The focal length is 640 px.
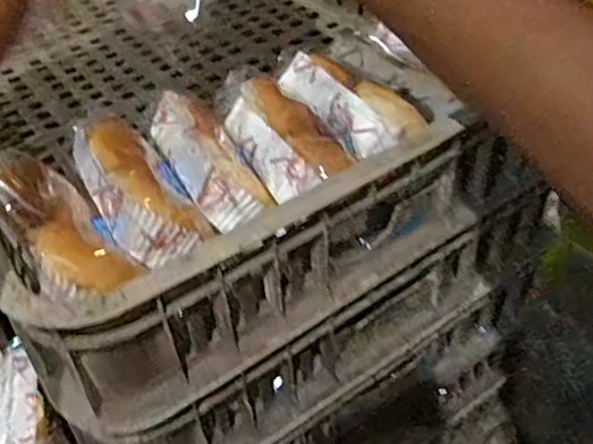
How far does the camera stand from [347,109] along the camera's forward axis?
401 mm

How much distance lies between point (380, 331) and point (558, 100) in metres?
0.209

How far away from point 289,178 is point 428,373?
9.56 inches

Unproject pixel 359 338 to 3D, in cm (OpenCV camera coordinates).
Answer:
(4.3, 7.9, 44.0)

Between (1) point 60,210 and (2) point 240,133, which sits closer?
(1) point 60,210

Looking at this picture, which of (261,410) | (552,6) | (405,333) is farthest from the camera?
(405,333)

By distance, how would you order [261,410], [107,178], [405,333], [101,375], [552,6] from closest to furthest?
[552,6] < [101,375] < [107,178] < [261,410] < [405,333]

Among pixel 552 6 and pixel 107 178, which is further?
pixel 107 178

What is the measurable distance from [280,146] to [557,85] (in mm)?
153

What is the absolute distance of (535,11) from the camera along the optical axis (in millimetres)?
298

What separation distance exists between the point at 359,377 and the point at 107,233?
206mm

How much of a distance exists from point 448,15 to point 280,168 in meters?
0.122

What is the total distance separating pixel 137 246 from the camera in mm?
354

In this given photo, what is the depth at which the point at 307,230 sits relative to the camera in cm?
34.2

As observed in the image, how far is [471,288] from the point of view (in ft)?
1.591

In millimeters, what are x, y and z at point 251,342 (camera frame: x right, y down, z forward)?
(-25, 67, 359)

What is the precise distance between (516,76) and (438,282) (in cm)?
19.0

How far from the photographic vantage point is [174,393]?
343 millimetres

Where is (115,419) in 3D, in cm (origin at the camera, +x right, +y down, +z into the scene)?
(-9.5, 10.3, 33.3)

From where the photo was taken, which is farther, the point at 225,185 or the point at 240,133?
the point at 240,133

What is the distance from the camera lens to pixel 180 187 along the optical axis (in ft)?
1.309

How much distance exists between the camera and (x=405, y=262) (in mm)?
405

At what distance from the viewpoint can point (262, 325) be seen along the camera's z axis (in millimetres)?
360
